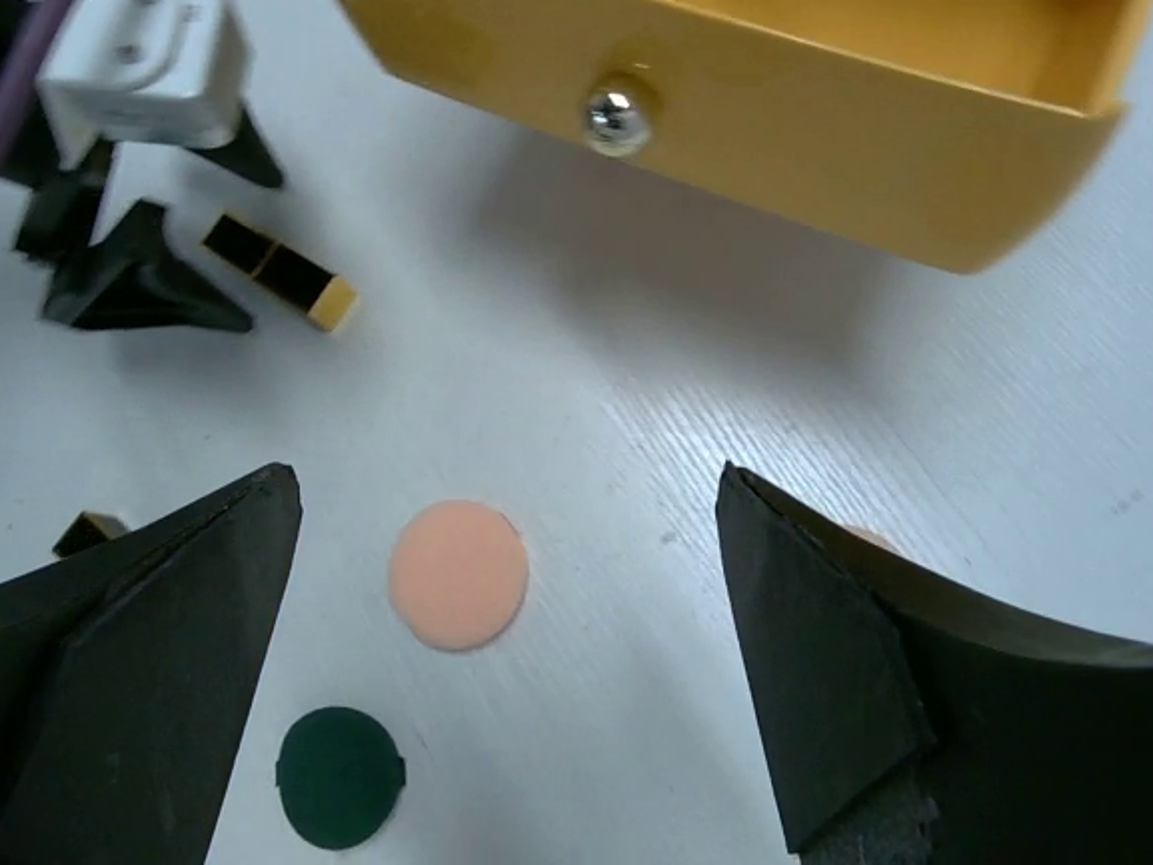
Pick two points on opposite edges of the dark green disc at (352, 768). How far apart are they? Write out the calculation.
Actual span: about 5.2 cm
Edges: (282, 804), (394, 748)
Apparent span = sqrt((394 - 282)^2 + (804 - 748)^2) = 125 px
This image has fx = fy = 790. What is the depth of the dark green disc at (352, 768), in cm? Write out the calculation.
Distance from the camera = focal length * actual span / apparent span = 790 * 5.2 / 125 = 32.9 cm
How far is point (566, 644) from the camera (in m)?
0.316
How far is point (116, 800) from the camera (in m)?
0.086
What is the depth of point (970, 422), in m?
0.310
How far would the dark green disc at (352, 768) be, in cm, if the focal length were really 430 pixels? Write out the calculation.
Distance from the camera = focal length * actual span / apparent span = 430 * 5.2 / 125 = 17.9 cm
